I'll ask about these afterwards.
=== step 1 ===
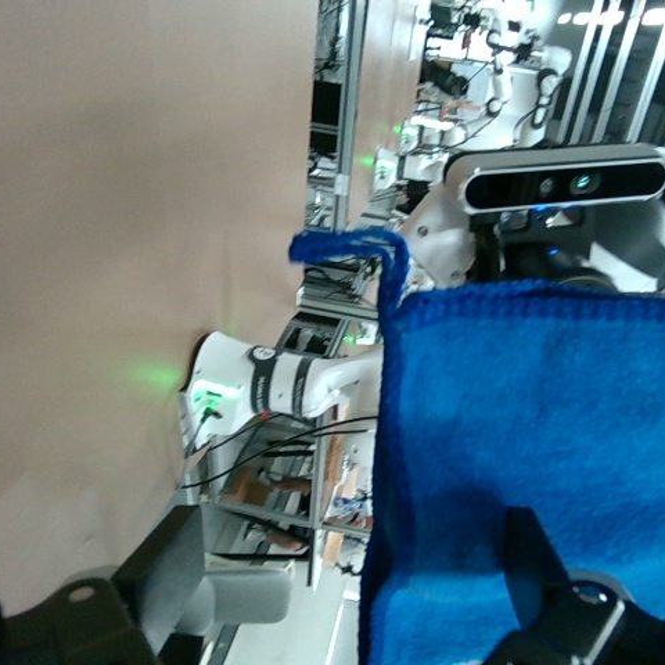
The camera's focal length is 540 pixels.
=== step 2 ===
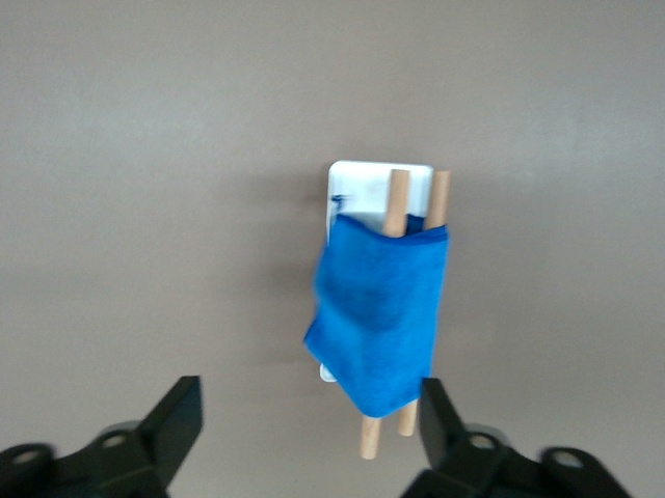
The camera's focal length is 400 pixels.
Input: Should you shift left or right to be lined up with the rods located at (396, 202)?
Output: Right.
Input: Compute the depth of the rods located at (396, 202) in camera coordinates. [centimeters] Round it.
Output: 30 centimeters.
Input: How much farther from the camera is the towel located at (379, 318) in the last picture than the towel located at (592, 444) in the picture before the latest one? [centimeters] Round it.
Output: 16 centimeters.
